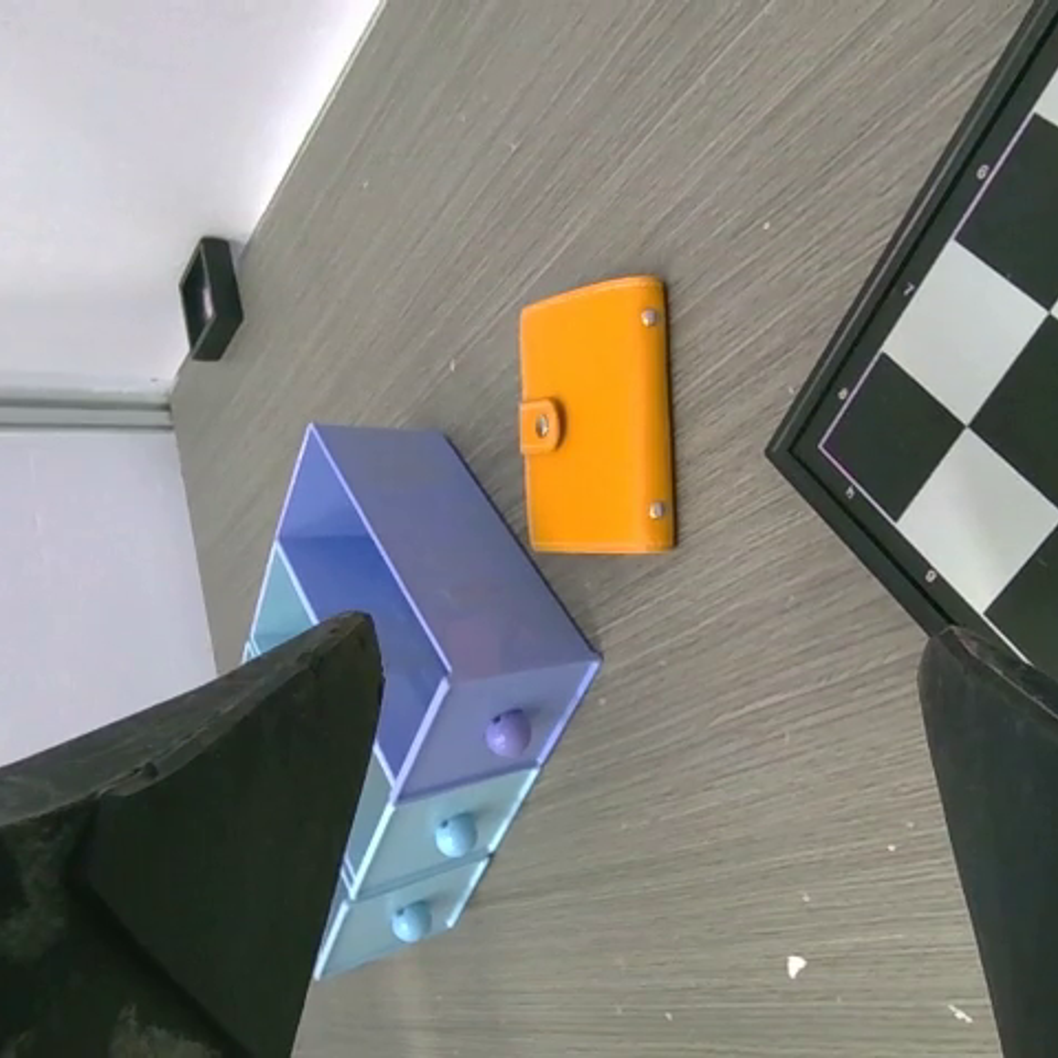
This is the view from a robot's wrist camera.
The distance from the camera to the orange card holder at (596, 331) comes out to 0.37 meters.
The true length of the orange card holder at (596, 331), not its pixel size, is 0.10 meters.
